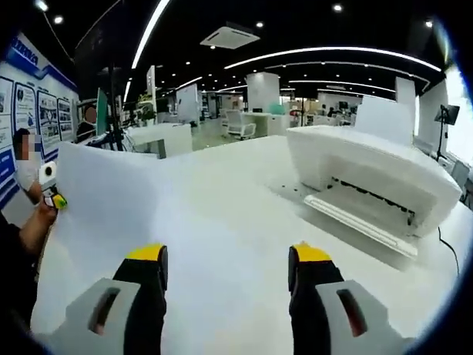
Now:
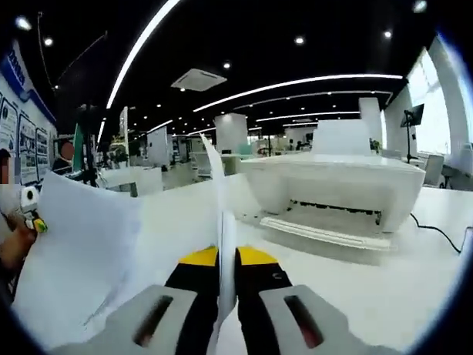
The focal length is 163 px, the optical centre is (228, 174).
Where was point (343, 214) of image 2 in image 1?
[380, 204]
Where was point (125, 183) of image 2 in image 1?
[153, 141]
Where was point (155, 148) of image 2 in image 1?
[184, 105]
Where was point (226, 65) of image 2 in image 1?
[259, 24]
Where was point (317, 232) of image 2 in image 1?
[356, 221]
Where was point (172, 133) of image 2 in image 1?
[202, 89]
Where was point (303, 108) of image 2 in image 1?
[337, 76]
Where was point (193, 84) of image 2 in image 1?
[224, 42]
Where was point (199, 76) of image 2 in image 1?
[230, 34]
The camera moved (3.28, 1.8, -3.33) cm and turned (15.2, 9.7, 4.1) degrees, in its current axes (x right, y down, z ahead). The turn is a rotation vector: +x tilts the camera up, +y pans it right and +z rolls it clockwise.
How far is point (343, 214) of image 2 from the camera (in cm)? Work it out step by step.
Same point in image 1: (380, 204)
Lens distortion: too large to triangulate
Depth ≈ 29.4 cm
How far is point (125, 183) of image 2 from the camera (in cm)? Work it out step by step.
Same point in image 1: (153, 141)
Lens distortion: too large to triangulate
Depth ≈ 176.1 cm
